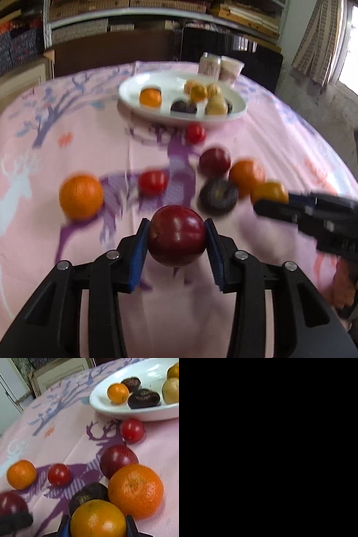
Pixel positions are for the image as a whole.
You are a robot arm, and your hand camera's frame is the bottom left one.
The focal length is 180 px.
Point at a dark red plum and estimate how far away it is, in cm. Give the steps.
Position in the image: (118, 460)
Edge pixels: (100, 468), (132, 450)
Size in the image = sqrt((132 - 100)^2 + (468 - 450)^2) = 37 px
Actual size ≈ 3.6 cm
Depth = focal length * actual size / size in the image = 180 * 3.6 / 37 = 17.5 cm
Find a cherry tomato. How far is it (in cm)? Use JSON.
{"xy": [132, 430], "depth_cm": 20.3}
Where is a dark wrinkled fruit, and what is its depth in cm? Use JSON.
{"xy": [87, 495], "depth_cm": 16.5}
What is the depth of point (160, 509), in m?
0.146
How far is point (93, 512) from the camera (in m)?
0.107
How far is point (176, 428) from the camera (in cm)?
20.2
